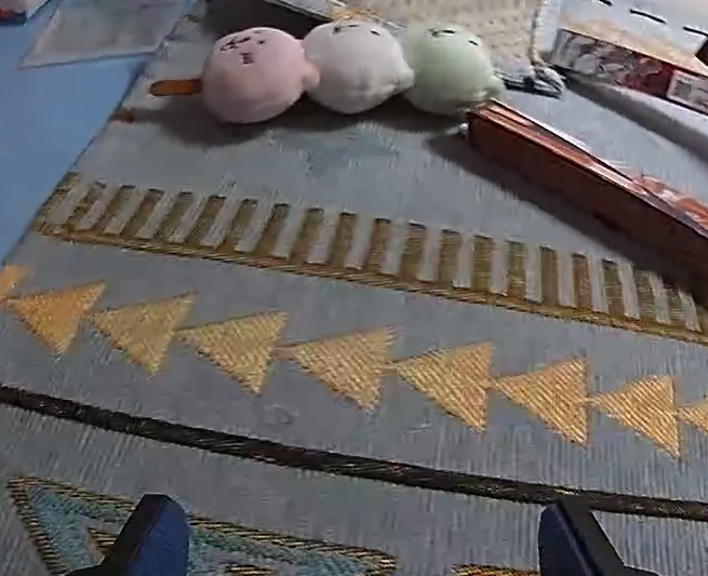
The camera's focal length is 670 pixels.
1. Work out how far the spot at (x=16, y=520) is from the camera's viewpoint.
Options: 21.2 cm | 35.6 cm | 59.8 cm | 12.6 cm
12.6 cm
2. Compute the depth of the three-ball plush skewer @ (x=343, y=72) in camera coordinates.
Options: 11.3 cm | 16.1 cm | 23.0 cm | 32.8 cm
23.0 cm
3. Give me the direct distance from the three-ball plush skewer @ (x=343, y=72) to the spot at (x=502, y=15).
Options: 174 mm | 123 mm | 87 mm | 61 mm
123 mm
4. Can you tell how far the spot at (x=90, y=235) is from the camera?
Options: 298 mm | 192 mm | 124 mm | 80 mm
192 mm
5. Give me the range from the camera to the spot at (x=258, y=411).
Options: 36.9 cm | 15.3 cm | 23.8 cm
15.3 cm
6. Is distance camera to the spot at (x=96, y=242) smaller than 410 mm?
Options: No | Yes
Yes
